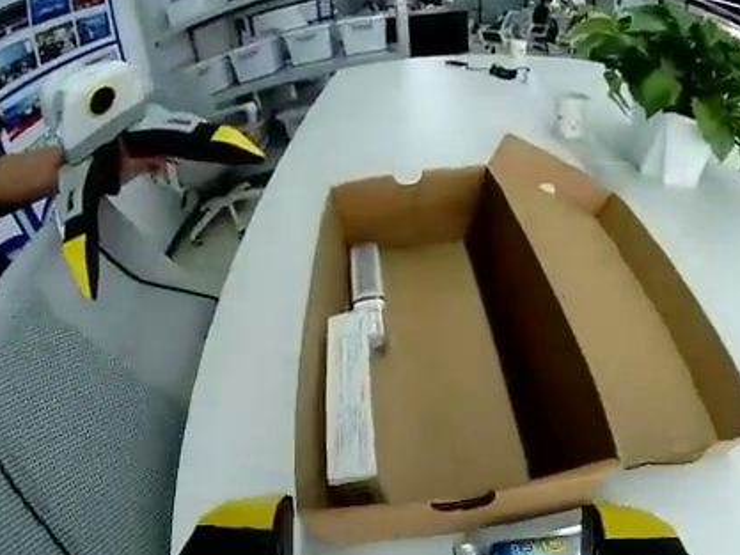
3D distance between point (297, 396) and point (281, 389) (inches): 4.9
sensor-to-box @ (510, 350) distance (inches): 10.9
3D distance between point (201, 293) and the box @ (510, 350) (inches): 13.0
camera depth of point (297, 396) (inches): 7.3
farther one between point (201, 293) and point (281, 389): point (201, 293)
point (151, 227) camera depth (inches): 71.5
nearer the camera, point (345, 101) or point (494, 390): point (494, 390)
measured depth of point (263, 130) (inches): 84.3
